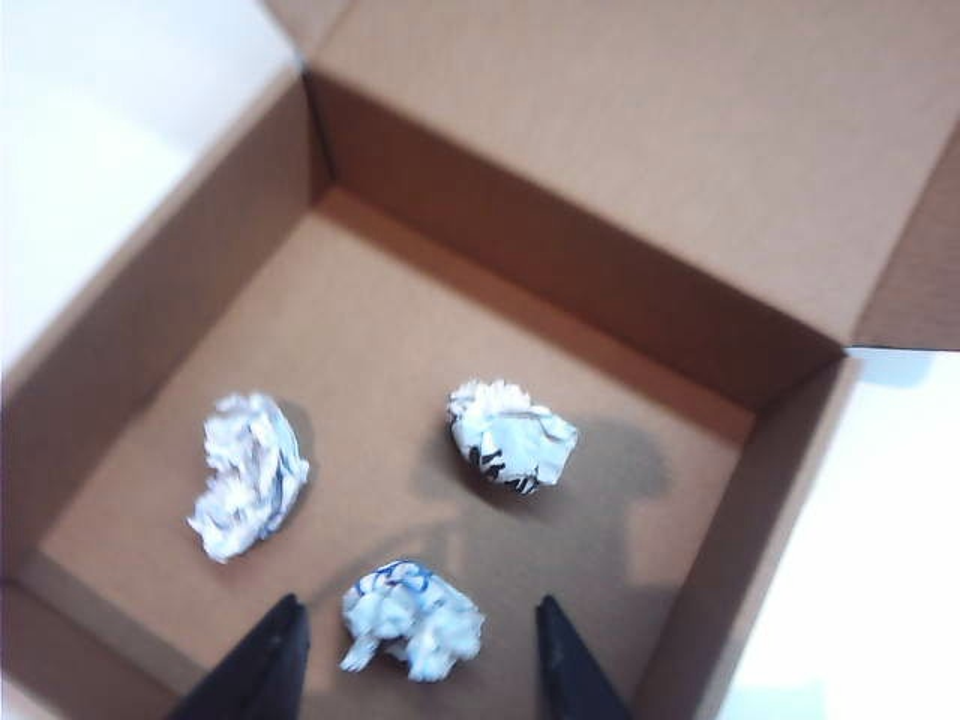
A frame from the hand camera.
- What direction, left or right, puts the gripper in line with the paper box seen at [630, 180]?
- The lateral correction needed for the paper box seen at [630, 180] is to the right.
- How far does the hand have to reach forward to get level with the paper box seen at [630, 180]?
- Ignoring sideways offset, the paper box seen at [630, 180] is ahead of the fingertips along the tool axis by 6.0 inches.
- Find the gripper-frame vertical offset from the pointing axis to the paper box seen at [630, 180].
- Relative to where the jaws point in the wrist view, the paper box seen at [630, 180] is 0.6 inches up.
